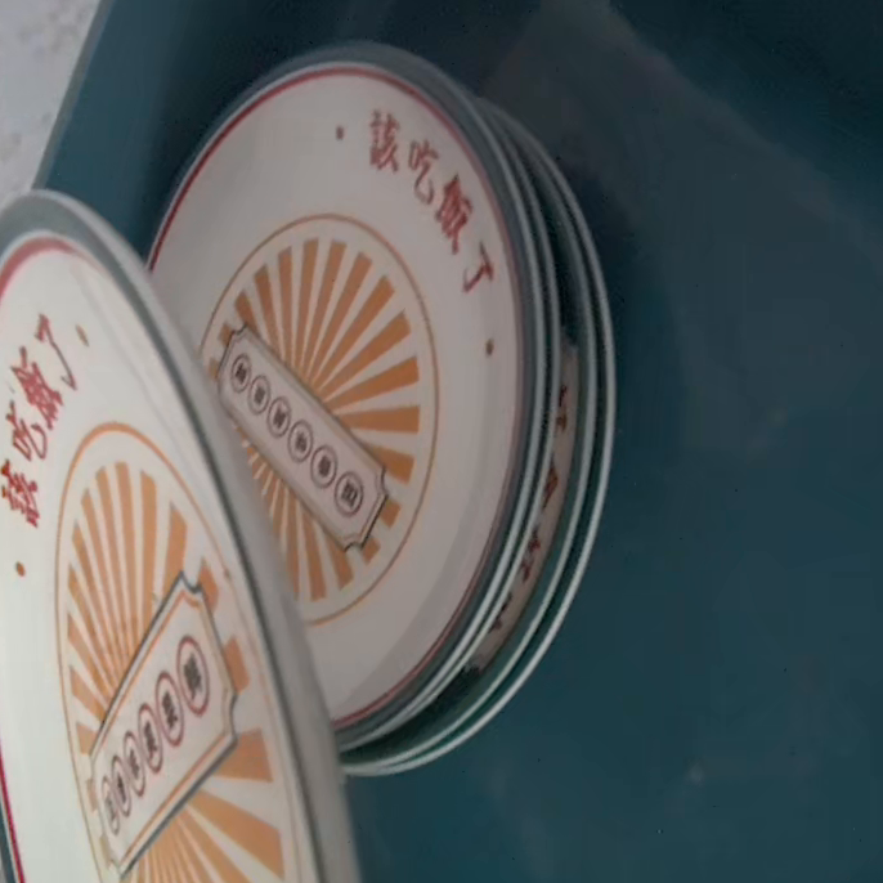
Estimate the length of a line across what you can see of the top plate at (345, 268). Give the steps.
Physical size ≈ 15.4 cm
Edge pixels: (270, 79), (484, 603)
Apparent size = √((484 - 270)² + (603 - 79)²) = 566 px
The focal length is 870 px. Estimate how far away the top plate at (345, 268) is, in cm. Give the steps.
Depth = focal length · physical size / apparent size = 870 · 15.4 / 566 = 23.7 cm
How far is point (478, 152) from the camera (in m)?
0.197
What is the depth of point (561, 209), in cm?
19.5
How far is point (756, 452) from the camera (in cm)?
18.9
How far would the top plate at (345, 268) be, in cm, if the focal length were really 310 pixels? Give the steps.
Depth = focal length · physical size / apparent size = 310 · 15.4 / 566 = 8.4 cm
